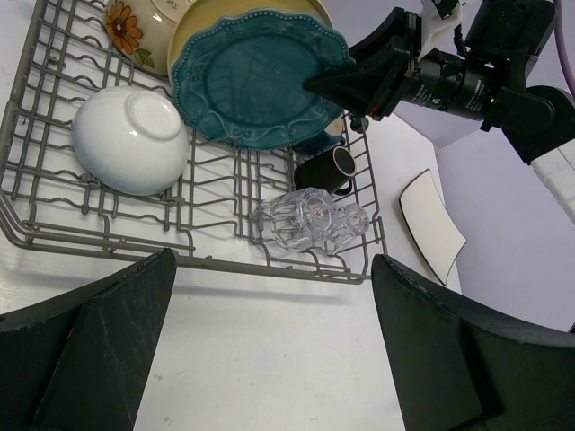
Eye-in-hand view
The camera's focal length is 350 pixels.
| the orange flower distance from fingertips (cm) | 39.3 |
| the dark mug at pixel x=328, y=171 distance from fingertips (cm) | 37.3 |
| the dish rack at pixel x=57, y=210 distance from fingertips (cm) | 28.2 |
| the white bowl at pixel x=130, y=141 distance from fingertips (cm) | 24.6 |
